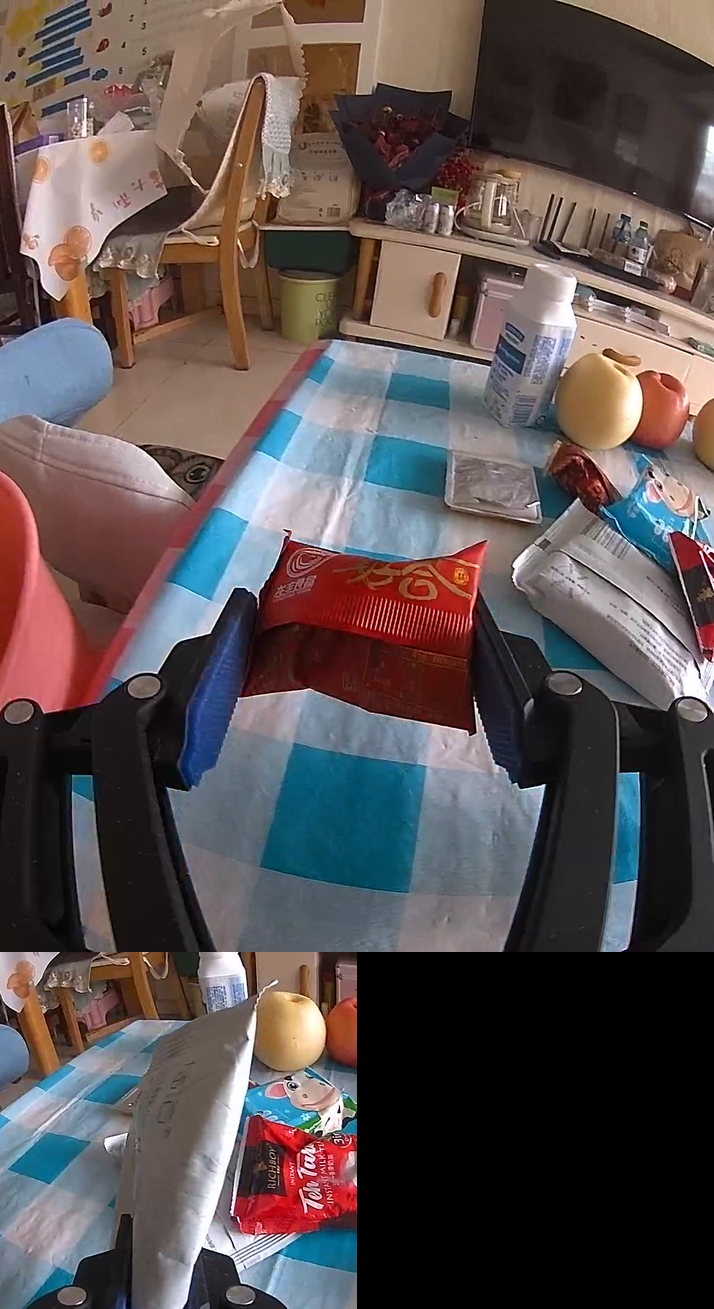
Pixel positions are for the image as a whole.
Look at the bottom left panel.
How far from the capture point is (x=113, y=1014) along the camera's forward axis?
6.341ft

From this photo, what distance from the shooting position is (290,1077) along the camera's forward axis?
0.289 m

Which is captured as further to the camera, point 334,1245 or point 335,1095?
point 335,1095

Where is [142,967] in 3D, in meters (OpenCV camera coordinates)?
(-0.132, -0.614, 1.299)

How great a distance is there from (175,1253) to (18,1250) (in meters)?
0.184

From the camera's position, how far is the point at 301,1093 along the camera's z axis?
10.82 inches

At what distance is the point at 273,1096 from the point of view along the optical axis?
0.898 ft

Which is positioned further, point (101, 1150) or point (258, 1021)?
point (258, 1021)

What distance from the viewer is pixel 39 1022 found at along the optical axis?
4.497 ft

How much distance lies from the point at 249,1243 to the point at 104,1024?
1839mm

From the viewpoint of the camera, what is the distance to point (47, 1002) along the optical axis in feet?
5.050

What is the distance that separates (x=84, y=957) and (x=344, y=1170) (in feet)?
4.694

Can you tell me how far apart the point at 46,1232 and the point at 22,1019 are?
52.69 inches

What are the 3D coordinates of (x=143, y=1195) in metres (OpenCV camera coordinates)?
(-0.009, 0.017, 0.095)

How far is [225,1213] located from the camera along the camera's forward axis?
207mm

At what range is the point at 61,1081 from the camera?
0.416 m

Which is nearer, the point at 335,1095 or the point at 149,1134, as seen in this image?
the point at 149,1134

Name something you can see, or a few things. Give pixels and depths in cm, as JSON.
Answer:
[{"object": "grey pouch", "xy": [192, 1148], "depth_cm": 8.6}]
